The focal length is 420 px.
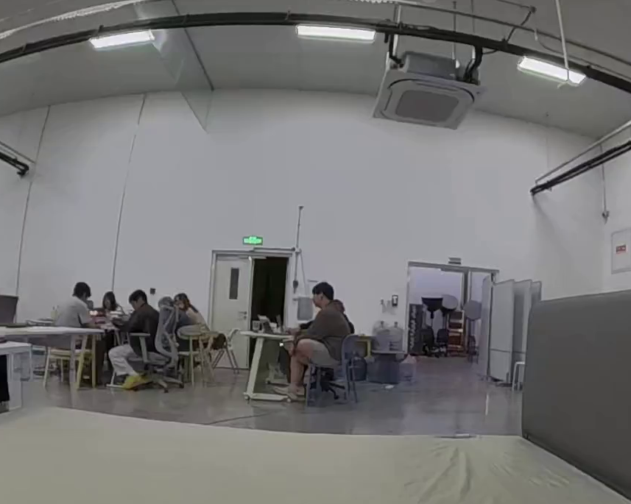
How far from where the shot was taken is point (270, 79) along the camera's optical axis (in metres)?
7.665

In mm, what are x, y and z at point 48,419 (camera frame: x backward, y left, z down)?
(-1271, 1009, 538)

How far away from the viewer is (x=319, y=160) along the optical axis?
25.427ft

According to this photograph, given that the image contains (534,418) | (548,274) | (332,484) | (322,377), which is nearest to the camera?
(332,484)

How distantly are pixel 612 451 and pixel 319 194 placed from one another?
709.4 centimetres

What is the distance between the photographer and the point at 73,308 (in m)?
4.528

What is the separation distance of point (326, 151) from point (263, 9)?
2.952m

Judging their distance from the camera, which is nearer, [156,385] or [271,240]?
[156,385]

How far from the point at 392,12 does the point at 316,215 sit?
3.679 m

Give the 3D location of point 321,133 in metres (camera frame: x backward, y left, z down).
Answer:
(-7.834, -0.054, -2.245)

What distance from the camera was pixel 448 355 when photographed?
7.736 meters

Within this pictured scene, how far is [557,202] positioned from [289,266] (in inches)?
214.63

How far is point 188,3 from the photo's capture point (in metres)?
5.447

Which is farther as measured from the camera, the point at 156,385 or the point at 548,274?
the point at 548,274

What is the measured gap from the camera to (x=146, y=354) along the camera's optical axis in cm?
459.9

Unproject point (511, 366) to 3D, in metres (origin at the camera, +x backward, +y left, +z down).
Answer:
(-6.099, -3.176, 1.812)

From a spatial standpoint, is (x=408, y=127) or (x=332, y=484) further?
(x=408, y=127)

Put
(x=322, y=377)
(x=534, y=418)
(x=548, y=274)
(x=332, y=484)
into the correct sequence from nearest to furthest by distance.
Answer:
1. (x=332, y=484)
2. (x=534, y=418)
3. (x=322, y=377)
4. (x=548, y=274)

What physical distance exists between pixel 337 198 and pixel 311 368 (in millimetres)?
3976

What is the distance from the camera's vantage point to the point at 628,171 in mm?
6669

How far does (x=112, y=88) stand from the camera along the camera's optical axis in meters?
7.735

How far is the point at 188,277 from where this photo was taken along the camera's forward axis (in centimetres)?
744.4

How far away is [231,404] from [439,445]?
3.464m
